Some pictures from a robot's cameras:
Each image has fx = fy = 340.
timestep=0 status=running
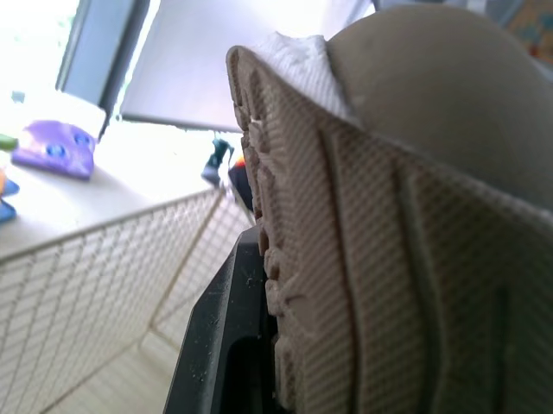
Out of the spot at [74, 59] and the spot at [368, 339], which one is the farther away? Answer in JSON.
{"value": "spot at [74, 59]"}
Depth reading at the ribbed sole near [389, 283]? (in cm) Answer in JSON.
{"value_cm": 4.9}
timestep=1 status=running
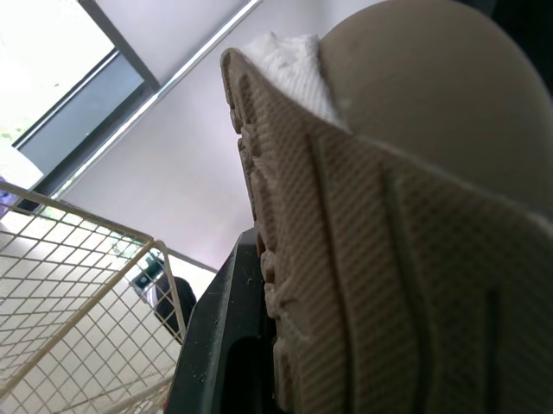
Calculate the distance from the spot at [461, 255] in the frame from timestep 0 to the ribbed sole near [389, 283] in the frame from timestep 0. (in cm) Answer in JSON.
{"value_cm": 1.1}
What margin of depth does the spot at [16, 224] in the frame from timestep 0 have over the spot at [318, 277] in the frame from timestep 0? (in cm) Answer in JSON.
{"value_cm": 38.7}
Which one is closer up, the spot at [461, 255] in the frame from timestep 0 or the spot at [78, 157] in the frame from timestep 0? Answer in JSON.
{"value": "spot at [461, 255] in the frame from timestep 0"}
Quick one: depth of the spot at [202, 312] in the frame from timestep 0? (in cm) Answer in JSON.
{"value_cm": 6.7}
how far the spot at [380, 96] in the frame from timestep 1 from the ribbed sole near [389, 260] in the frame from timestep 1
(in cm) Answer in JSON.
{"value_cm": 3.0}
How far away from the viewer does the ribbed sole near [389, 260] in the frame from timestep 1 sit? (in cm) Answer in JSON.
{"value_cm": 5.6}
